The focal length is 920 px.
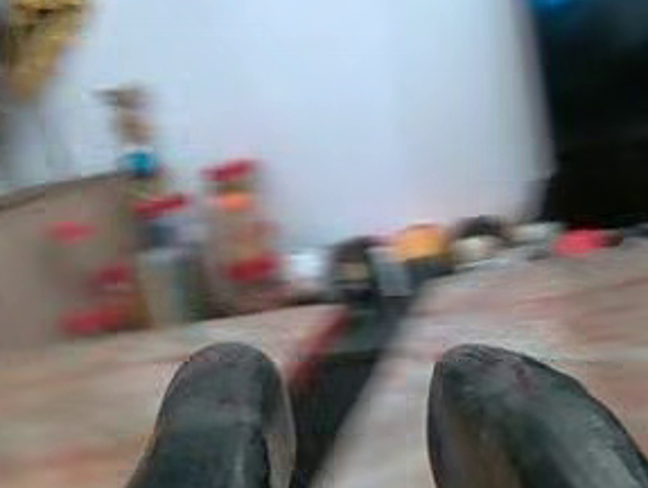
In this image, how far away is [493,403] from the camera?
8.4 centimetres

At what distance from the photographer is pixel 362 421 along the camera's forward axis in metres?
0.668

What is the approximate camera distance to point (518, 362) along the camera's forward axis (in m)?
0.092

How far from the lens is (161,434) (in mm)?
79

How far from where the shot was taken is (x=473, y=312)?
907 mm

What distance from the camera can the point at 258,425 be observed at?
7.9 cm

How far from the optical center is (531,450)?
7.4cm
